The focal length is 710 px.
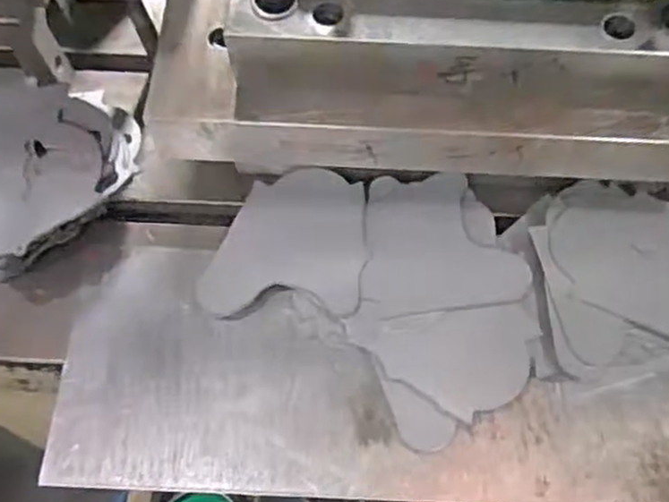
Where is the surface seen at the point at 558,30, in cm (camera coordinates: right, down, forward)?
(14.3, -13.9, 45.4)

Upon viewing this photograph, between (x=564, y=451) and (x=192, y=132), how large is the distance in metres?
0.364

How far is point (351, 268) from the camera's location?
0.580 meters

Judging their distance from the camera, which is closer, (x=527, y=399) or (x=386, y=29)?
(x=386, y=29)

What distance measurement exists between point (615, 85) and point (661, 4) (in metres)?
0.055

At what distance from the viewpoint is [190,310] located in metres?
0.586

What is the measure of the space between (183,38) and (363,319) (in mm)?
245

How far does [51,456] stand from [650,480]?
46.0 cm

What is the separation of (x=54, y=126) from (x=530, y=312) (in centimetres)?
40.1

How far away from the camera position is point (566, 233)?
56.8 centimetres

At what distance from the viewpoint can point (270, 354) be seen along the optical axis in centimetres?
57.0

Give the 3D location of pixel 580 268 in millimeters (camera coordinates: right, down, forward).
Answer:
(198, 15, 555)

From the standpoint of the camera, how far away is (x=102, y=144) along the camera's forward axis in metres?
0.573

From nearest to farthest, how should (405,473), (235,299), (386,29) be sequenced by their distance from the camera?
(386,29)
(405,473)
(235,299)

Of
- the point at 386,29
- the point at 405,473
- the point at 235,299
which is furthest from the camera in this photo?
the point at 235,299

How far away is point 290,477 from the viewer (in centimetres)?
53.6

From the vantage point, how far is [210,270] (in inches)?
23.48

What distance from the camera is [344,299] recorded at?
570 millimetres

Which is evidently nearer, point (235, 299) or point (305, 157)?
point (305, 157)

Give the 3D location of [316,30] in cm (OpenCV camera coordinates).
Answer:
(-1.0, -13.8, 46.0)

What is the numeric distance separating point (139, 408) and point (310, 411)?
135mm

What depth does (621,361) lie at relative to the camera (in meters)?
0.546

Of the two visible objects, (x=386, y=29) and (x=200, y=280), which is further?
(x=200, y=280)
